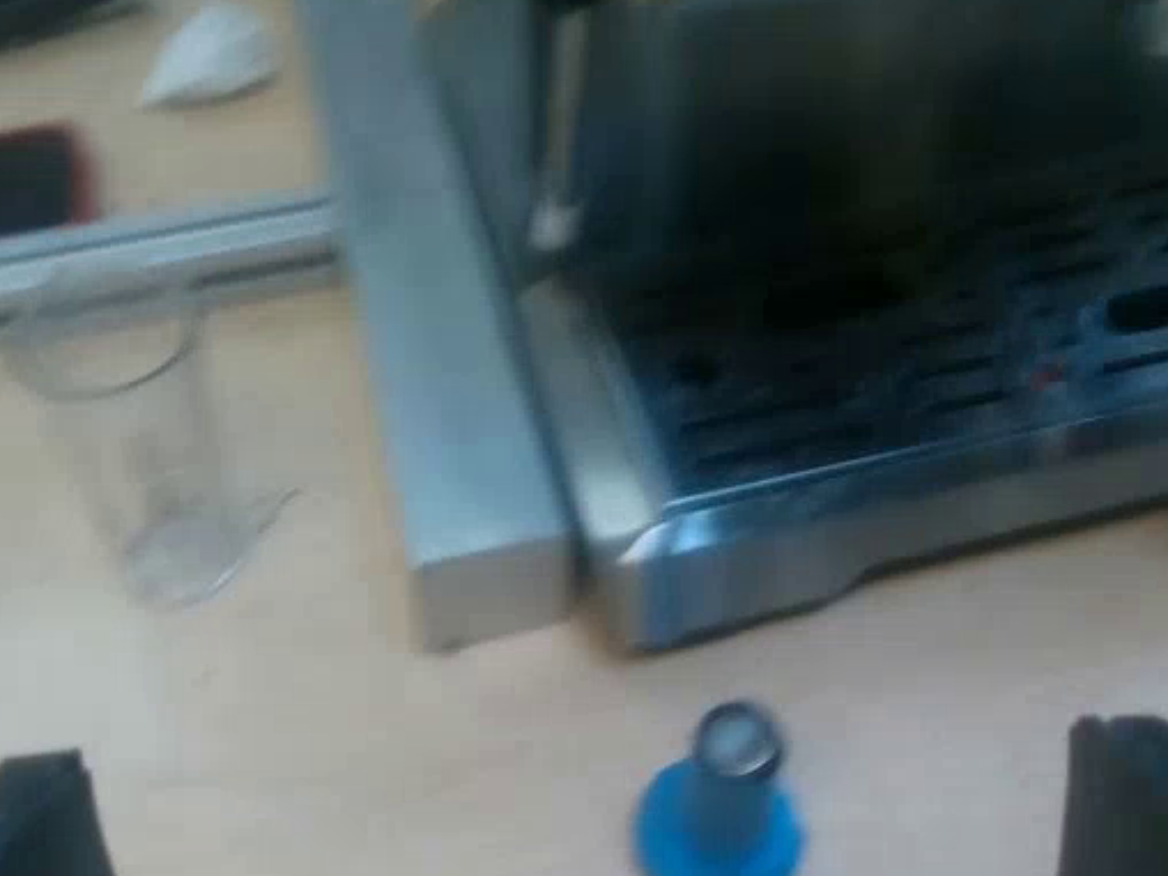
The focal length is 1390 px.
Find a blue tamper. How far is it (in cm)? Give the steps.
Location: (716, 828)
Endpoints: (636, 832), (788, 798)
Apparent span = sqrt((788 - 636)**2 + (832 - 798)**2) = 156 px
Real span ~ 4.7 cm
Distance = focal length * real span / apparent span = 1390 * 4.7 / 156 = 41.9 cm
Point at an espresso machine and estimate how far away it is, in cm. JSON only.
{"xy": [865, 219], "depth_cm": 51.5}
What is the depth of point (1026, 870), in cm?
42.5
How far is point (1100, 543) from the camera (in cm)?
49.6
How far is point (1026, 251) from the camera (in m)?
0.50
